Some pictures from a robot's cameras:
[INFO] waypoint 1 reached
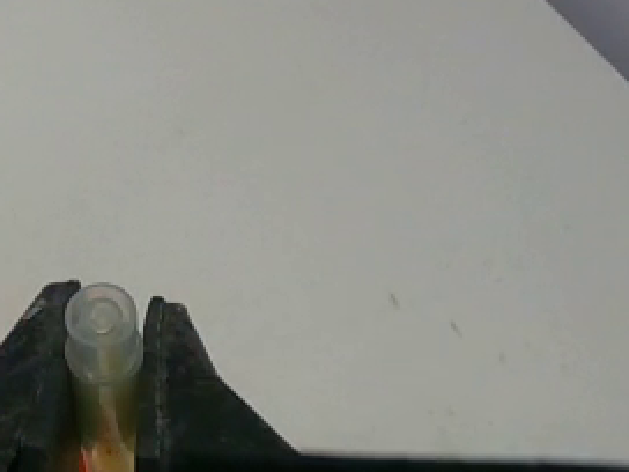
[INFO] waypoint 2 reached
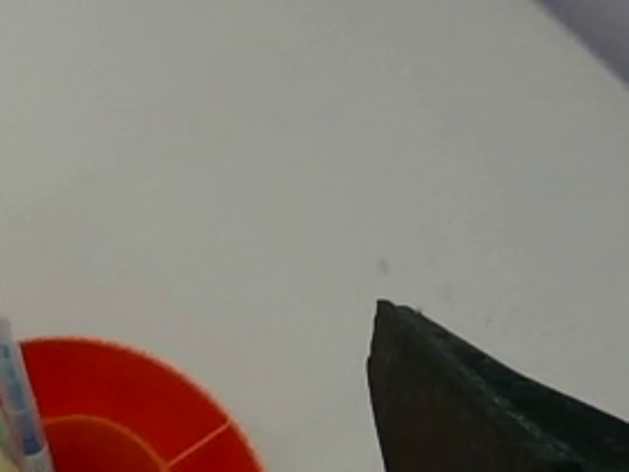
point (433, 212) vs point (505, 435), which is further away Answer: Point (433, 212)
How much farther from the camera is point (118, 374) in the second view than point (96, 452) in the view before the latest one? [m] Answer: 0.231m
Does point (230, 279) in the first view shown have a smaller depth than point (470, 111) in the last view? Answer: Yes
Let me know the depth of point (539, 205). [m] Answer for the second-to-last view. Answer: 0.606m
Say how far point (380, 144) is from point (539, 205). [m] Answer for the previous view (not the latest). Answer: 0.108m
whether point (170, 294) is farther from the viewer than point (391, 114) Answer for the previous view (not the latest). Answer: No
